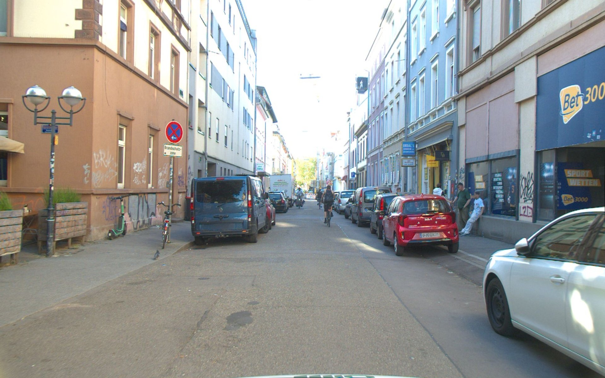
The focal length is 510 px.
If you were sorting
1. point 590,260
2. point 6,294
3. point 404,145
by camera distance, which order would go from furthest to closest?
point 404,145 → point 6,294 → point 590,260

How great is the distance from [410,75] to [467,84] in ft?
37.5

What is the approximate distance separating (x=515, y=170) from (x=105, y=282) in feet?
38.4

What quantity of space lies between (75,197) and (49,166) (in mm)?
1473

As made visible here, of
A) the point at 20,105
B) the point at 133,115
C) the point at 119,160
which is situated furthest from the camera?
the point at 133,115

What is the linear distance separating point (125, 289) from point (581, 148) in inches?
430

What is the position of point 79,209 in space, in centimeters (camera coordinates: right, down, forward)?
(-581, 56, 1295)

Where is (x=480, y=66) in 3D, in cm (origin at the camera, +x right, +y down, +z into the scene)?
(613, -403, 1807)

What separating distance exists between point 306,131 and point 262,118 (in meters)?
5.82

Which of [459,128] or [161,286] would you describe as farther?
[459,128]

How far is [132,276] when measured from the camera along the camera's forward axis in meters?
8.89

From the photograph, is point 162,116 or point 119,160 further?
point 162,116

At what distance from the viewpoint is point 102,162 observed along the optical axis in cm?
1412

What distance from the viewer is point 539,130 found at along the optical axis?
13275 mm

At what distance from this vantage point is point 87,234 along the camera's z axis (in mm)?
13403

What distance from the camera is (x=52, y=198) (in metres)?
11.5

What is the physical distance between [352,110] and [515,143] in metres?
58.3

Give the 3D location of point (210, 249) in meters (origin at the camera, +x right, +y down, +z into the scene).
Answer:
(-2.59, 1.63, 13.63)

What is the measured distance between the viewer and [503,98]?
1578cm

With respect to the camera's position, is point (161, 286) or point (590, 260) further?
point (161, 286)

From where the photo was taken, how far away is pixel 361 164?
191ft

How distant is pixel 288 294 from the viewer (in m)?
7.40

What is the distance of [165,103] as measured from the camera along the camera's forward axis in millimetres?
20219
